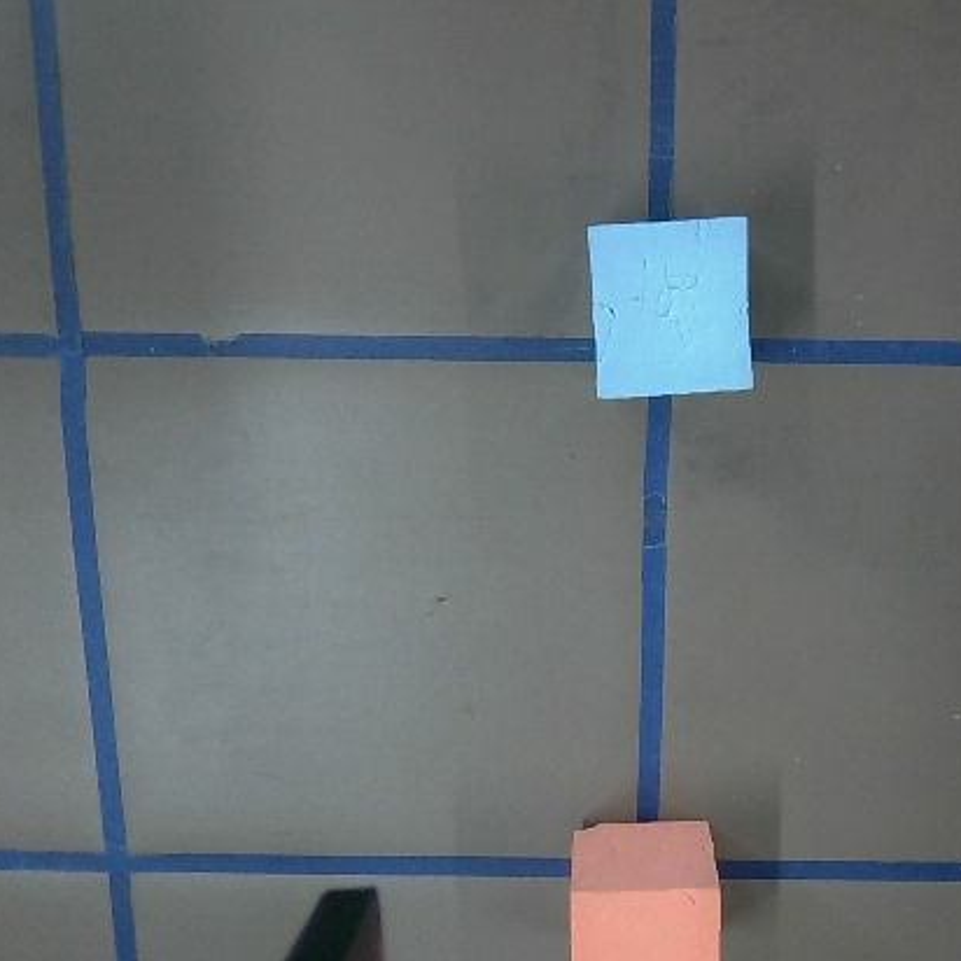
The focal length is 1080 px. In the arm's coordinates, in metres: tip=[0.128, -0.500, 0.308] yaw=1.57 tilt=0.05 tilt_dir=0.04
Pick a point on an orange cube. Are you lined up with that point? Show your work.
Orange cube: at (647, 917)
Spot straight below the gripper: (653, 536)
Gap right in the image ≈ -0.006 m
Gap up in the image ≈ -0.148 m
Image right, in the arm's axes = (cos(yaw), sin(yaw)) = (cos(1.57), sin(1.57)) = (0.001, 1.000)
Image up, in the arm's axes = (-sin(yaw), cos(yaw)) = (-1.000, 0.001)
Move = gap right × image right + gap up × image up = -0.006 × (0.001, 1.000) + (-0.148) × (-1.000, 0.001) = (0.148, -0.006) m
Goal = tip + move = (0.128, -0.500) + (0.148, -0.006) = (0.276, -0.506) m
Distance to move = √(0.148² + (-0.006)²) = 0.148 m
Lined up (within 0.02 m)? 0.148 ≥ 0.02, so no
